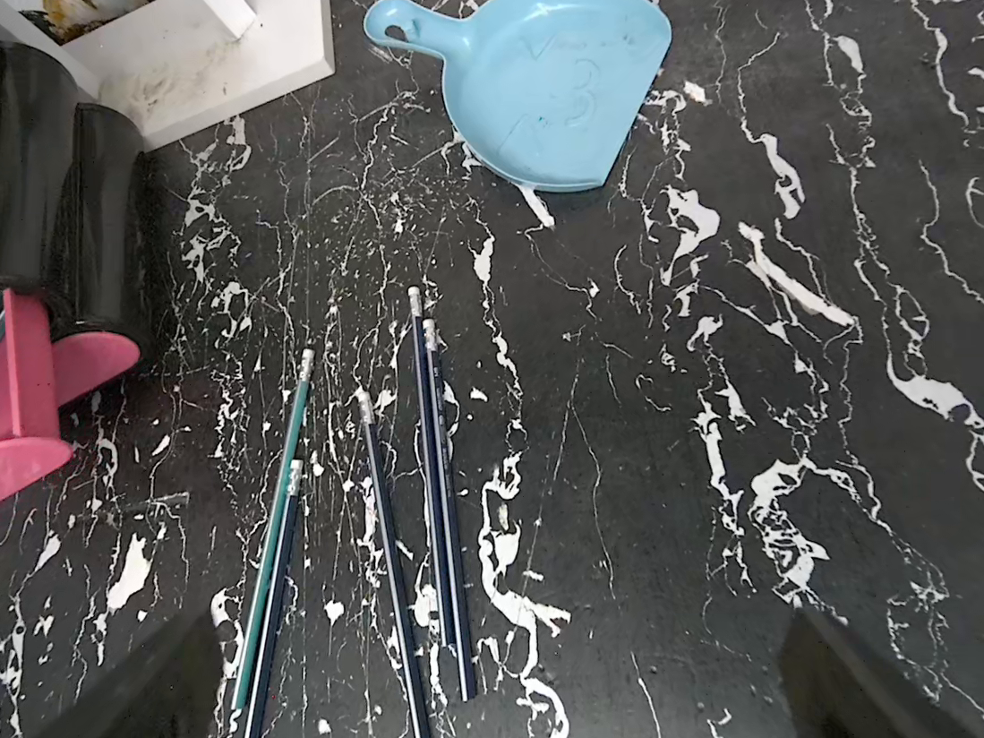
### Which direction along each gripper axis, and how far, to get the fingertips on the light blue plastic dustpan near (555, 55)?
3 cm to the right, 4 cm up, 37 cm forward

